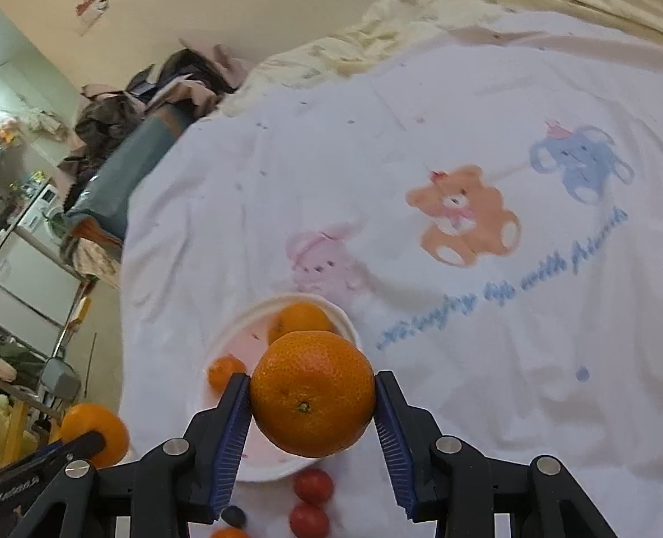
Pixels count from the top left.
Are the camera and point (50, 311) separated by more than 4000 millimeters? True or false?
False.
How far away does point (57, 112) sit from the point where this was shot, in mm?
2157
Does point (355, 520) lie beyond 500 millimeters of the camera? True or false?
False.
